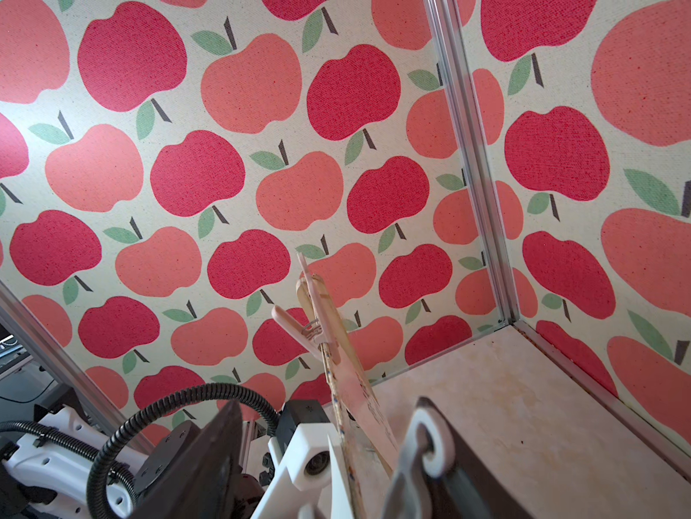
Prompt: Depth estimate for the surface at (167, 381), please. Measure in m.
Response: Approximately 0.725 m.

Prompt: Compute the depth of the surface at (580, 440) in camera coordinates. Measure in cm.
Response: Its depth is about 50.3 cm.

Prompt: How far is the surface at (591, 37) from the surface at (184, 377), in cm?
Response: Best guess: 95.3 cm.

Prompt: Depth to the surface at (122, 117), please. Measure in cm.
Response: I'd say 50.3 cm.

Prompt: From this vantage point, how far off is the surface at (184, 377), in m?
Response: 0.727 m from the camera.

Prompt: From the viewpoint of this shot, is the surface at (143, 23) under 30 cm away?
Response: No

